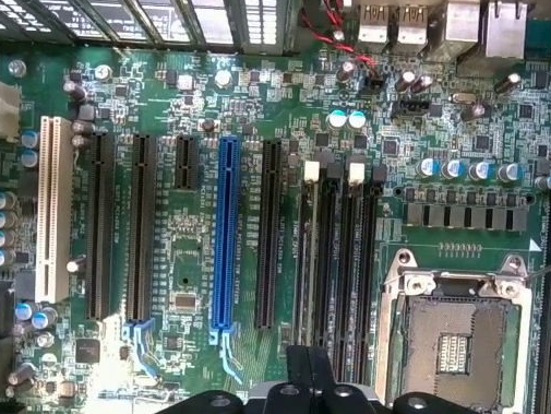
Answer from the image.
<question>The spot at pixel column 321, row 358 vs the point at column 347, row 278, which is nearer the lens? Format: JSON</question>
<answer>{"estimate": "spot at pixel column 321, row 358"}</answer>
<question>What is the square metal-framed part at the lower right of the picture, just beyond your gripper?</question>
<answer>A CPU socket</answer>
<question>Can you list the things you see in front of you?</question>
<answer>I can see a green circuit board with black, blue and cream slots, a processor socket, capacitors, red wires, metal ports and my black gripper.</answer>
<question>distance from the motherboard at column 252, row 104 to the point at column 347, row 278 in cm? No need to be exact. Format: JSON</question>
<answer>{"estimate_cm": 10}</answer>
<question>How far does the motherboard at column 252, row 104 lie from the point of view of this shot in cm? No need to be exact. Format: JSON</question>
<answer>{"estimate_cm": 21}</answer>
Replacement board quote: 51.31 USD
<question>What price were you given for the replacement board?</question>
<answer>The replacement board was quoted at 51.31 USD.</answer>
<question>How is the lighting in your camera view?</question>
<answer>It is bright but uneven, with a washed-out glare towards the lower left.</answer>
